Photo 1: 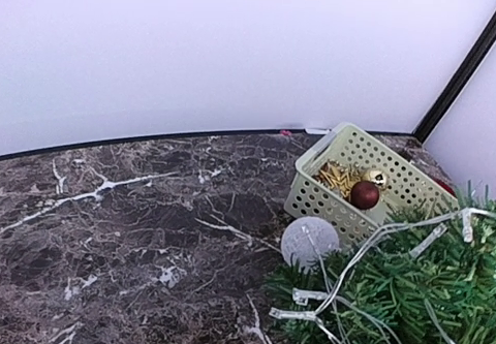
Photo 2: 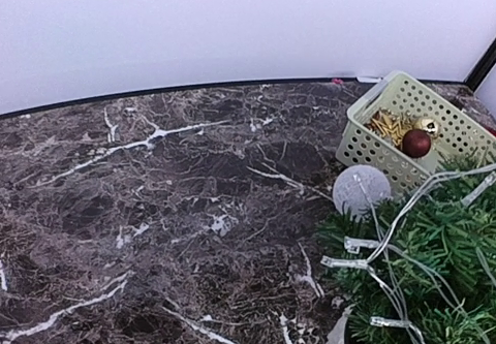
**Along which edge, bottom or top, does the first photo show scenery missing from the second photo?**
Top.

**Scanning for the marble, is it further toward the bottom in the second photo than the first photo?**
No.

